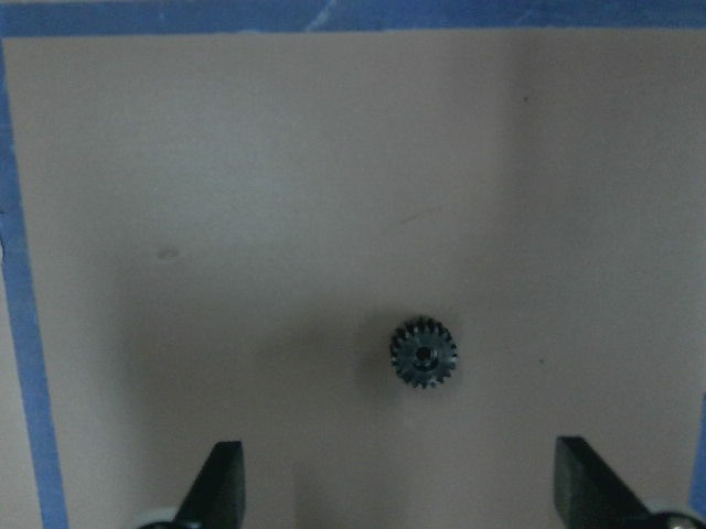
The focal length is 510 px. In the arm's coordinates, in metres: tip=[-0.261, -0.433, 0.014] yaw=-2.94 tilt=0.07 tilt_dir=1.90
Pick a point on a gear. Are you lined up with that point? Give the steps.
Gear: pixel (423, 347)
Where the gripper would land: (390, 415)
Gap right in the picture ≈ 0.011 m
Gap up in the picture ≈ 0.028 m
Picture right, in the arm's axes = (cos(yaw), sin(yaw)) = (cos(-2.94), sin(-2.94)) = (-0.980, -0.200)
Picture up, in the arm's axes = (-sin(yaw), cos(yaw)) = (0.200, -0.980)
Move = gap right × picture right + gap up × picture up = 0.011 × (-0.980, -0.200) + 0.028 × (0.200, -0.980) = (-0.005, -0.030) m
Goal = tip + move = (-0.261, -0.433) + (-0.005, -0.030) = (-0.266, -0.463) m
Distance to move = √((-0.005)² + (-0.030)²) = 0.030 m
Lined up (within 0.02 m)? 0.030 ≥ 0.02, so no
